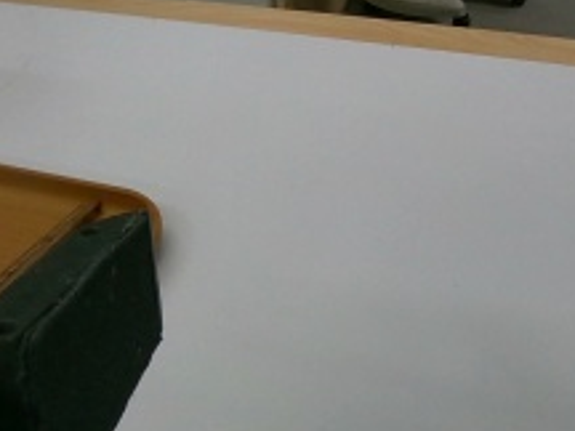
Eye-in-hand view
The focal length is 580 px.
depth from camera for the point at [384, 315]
22.7 cm
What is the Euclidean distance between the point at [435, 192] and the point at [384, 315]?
8.3 cm
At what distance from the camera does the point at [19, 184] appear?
30.4 cm
